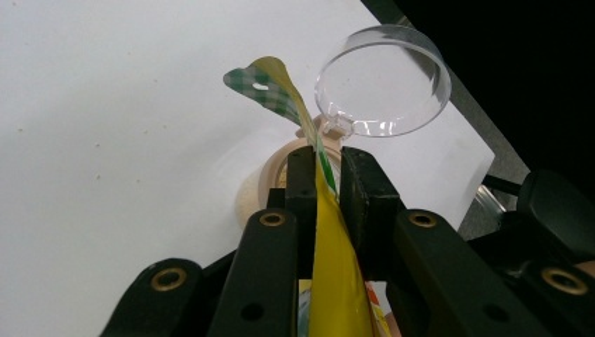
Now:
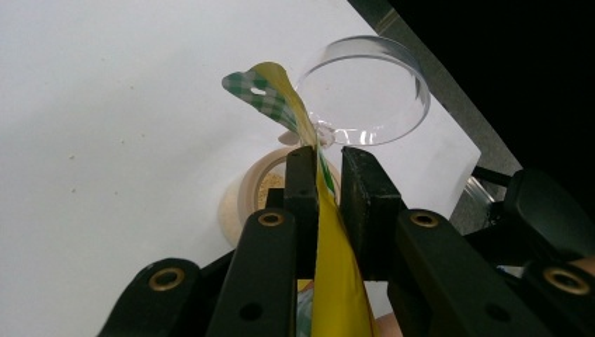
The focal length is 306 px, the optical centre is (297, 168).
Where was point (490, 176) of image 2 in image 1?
[502, 185]
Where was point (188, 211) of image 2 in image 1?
[207, 200]
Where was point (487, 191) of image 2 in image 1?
[499, 201]
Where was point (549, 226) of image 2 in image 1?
[564, 228]
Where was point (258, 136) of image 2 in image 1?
[275, 129]
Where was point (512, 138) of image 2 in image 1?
[524, 146]
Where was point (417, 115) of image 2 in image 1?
[435, 109]
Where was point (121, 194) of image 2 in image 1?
[144, 181]
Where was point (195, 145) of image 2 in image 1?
[215, 137]
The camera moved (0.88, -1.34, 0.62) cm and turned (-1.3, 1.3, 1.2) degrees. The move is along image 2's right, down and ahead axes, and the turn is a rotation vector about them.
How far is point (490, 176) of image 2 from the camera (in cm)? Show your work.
In image 1: (502, 185)
Lens distortion: small
Corrected for the turn = (502, 185) rotated by (1.3, -1.3, -1.2) degrees = (492, 174)
Shift in x = 492 - 490 = 2 px, too small to triangulate
Depth ~ 132.5 cm
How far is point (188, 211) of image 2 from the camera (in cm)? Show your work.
In image 1: (207, 200)
Lens distortion: small
Corrected for the turn = (207, 200) rotated by (1.3, -1.3, -1.2) degrees = (200, 195)
Shift in y = 195 - 211 = -16 px
Pixels from centre = 195 - 168 = 27 px
Depth = (focal length * move down - pixels from centre * move ahead) / shift = (306 * (-1.34) - 27 * 0.62) / (-16) = (-410.04 - 16.74) / (-16) = -426.78 / (-16) = 26.7 cm
